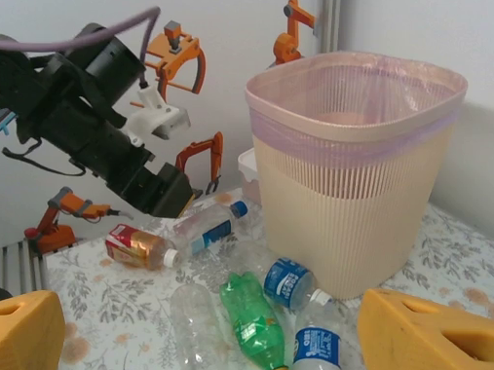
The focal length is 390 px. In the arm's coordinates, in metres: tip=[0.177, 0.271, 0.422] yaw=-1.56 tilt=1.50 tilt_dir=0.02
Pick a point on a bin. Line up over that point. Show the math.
Bin: at (354, 200)
Going straight down, the gripper lands: below the picture
Error right in the picture ≈ 0.156 m
Error up in the picture ≈ 0.318 m
Picture right, in the arm's axes = (cos(yaw), sin(yaw)) = (cos(-1.56), sin(-1.56)) = (0.011, -1.000)
Picture up, in the arm's axes = (-sin(yaw), cos(yaw)) = (1.000, 0.011)
Move = error right · picture right + error up · picture up = 0.156 · (0.011, -1.000) + 0.318 · (1.000, 0.011) = (0.320, -0.153) m
New position = tip + move = (0.177, 0.271) + (0.320, -0.153) = (0.497, 0.118) m
Distance to move = √(0.320² + (-0.153)²) = 0.355 m
Lined up before moving (within 0.02 m)? 0.355 ≥ 0.02, so no
